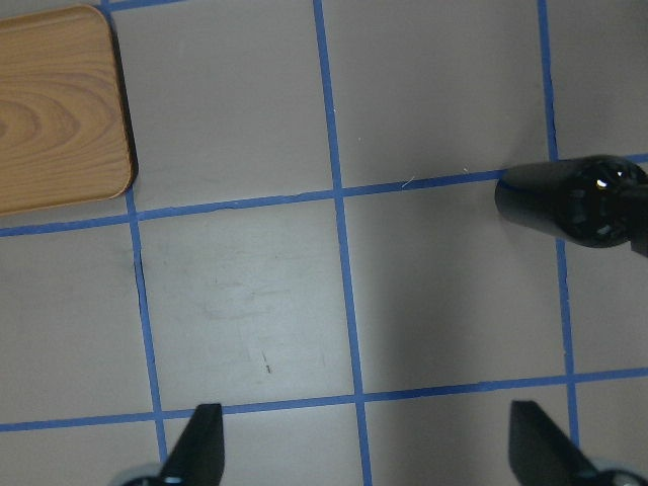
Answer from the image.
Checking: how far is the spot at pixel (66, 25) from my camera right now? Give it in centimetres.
Roughly 53.2 centimetres
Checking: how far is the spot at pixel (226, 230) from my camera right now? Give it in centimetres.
Roughly 54.0 centimetres
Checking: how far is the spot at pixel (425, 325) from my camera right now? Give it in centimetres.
Roughly 53.6 centimetres
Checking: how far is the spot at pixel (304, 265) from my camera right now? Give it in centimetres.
Roughly 53.8 centimetres
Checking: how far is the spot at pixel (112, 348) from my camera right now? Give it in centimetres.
Roughly 55.6 centimetres
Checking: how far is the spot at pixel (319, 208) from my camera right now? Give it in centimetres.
Roughly 53.3 centimetres
